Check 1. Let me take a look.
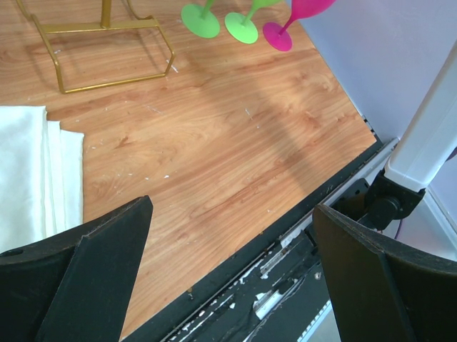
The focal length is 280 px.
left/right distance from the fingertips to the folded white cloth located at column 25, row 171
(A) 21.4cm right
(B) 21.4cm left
B

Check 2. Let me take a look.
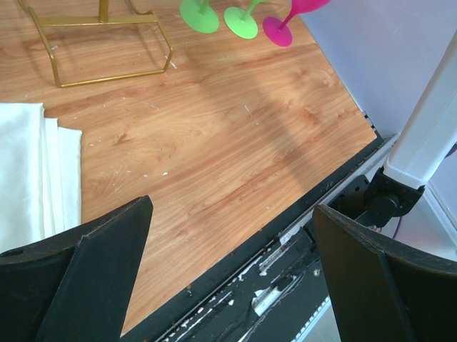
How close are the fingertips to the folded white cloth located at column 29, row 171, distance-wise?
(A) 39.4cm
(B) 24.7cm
B

